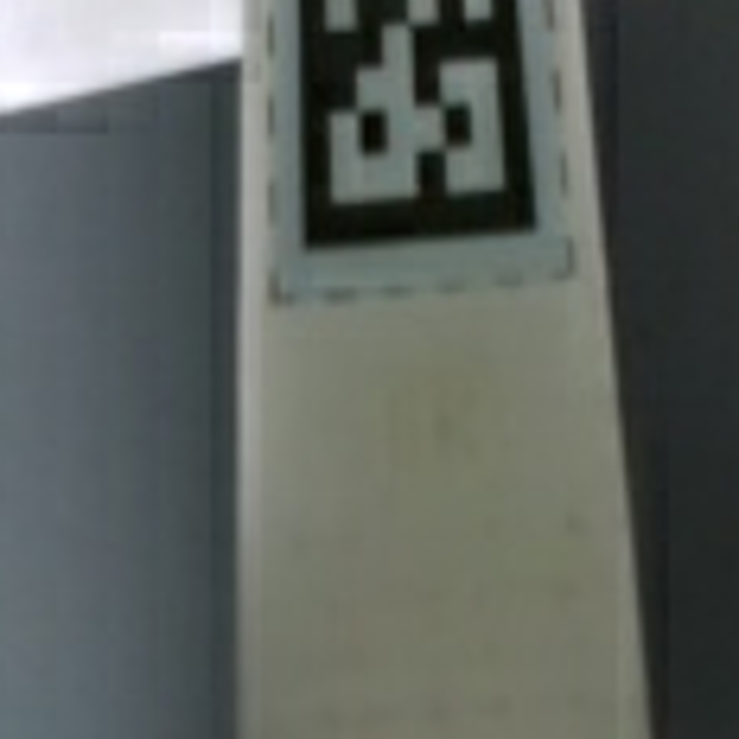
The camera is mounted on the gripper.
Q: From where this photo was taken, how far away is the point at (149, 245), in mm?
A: about 259 mm
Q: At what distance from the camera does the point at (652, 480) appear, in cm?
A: about 30.3 cm
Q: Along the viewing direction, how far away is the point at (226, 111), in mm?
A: about 235 mm
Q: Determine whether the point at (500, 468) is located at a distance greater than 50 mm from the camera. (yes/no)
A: yes
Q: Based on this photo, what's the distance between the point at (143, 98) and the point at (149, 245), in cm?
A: about 3.0 cm
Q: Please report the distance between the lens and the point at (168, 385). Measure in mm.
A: about 287 mm
